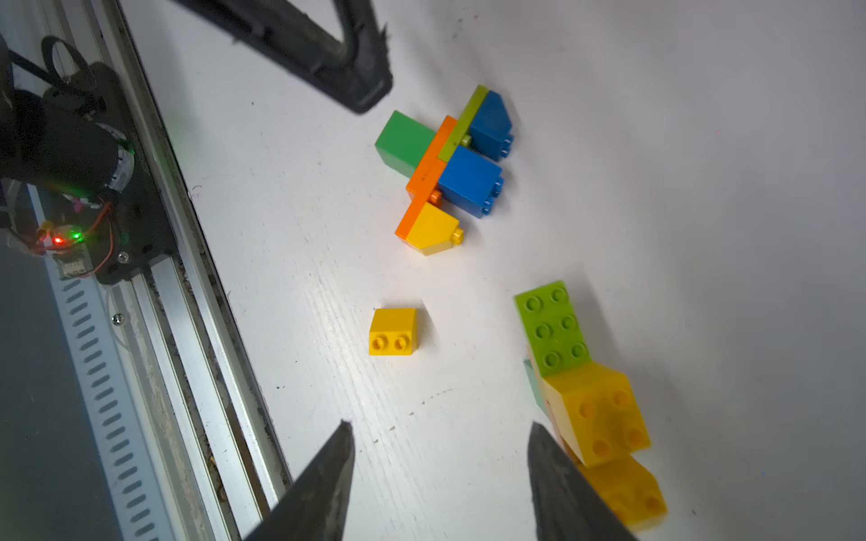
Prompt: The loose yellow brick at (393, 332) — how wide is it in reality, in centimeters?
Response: 3.5

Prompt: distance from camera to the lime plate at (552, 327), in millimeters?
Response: 185

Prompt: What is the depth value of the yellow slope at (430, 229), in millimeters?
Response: 225

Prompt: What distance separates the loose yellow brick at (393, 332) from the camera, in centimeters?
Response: 22.0

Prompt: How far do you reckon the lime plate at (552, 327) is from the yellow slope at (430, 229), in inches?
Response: 4.1

